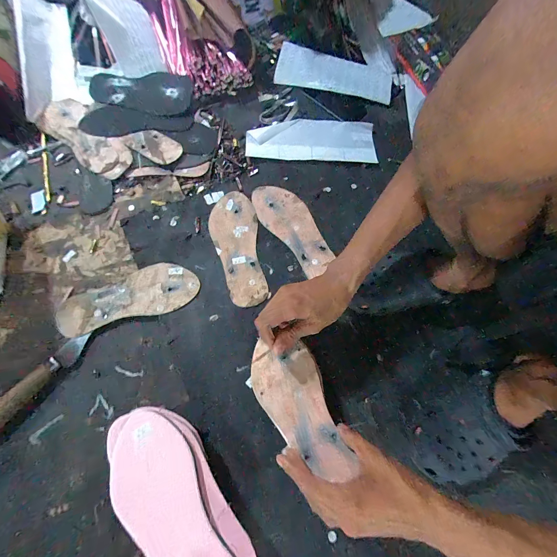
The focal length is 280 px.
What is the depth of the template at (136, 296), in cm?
47.6
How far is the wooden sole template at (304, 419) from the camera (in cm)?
38.8
